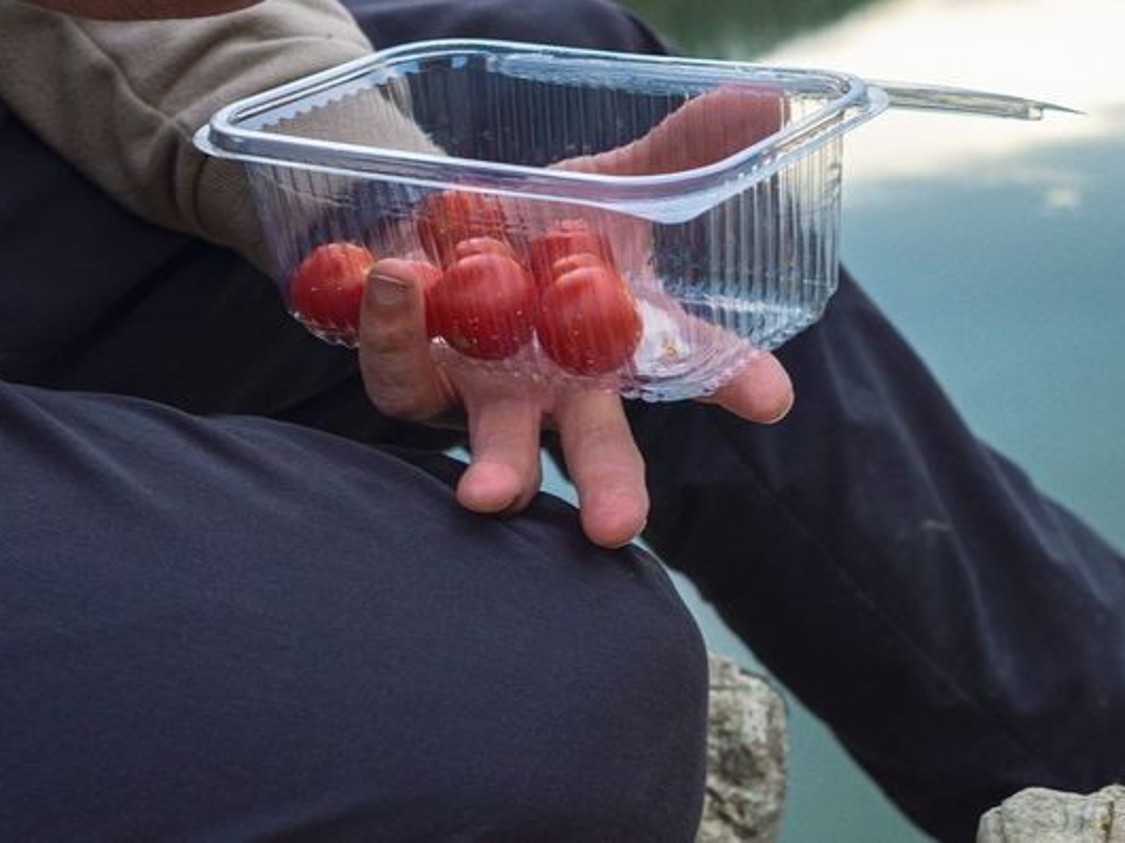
Work out how long the clear plastic container located at x=562, y=193 is. Use centimeters.

Around 19.3 cm

